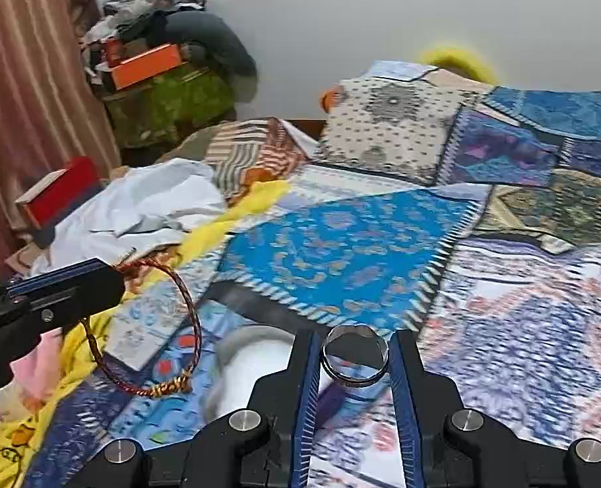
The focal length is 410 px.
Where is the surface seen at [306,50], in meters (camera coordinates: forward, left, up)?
(1.589, -0.009, 0.815)

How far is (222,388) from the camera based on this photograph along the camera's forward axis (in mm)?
287

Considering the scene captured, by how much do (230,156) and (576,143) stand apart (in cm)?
89.9

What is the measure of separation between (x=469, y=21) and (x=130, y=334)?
4.660 feet

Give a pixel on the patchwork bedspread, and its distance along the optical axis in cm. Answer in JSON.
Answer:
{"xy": [559, 269], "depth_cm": 29.3}

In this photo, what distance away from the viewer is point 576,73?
1.113 meters

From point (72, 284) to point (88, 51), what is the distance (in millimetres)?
1893

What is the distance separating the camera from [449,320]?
324mm

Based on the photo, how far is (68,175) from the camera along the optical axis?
1.126 meters

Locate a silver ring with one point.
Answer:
(355, 365)

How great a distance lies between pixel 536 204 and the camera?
0.439 meters

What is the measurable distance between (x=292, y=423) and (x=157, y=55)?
1.638 metres

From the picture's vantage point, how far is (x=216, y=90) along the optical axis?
1745mm

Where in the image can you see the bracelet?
(163, 335)

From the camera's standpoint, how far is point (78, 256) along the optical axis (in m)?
0.778

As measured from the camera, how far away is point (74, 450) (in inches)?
11.58

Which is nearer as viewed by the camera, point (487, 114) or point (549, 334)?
point (549, 334)

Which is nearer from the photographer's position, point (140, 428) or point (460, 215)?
point (140, 428)

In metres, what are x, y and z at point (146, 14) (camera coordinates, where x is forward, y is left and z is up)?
(1.415, 0.667, 0.941)

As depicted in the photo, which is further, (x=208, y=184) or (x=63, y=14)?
(x=63, y=14)
